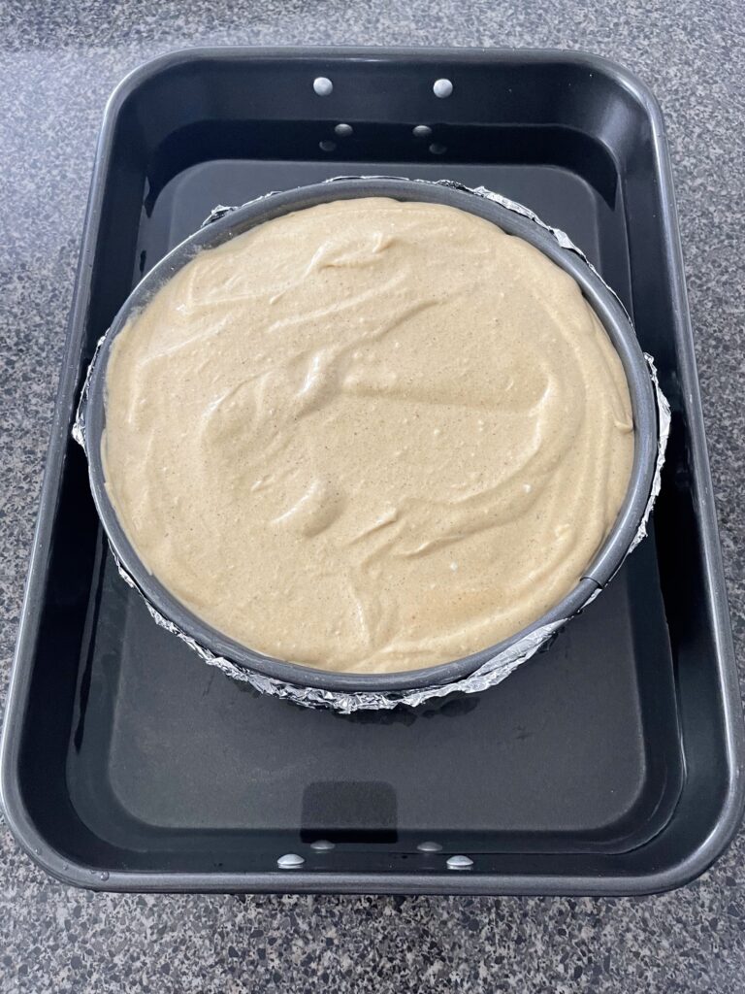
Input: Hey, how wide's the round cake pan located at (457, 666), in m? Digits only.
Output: 0.230
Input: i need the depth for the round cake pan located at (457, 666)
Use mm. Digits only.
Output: 460
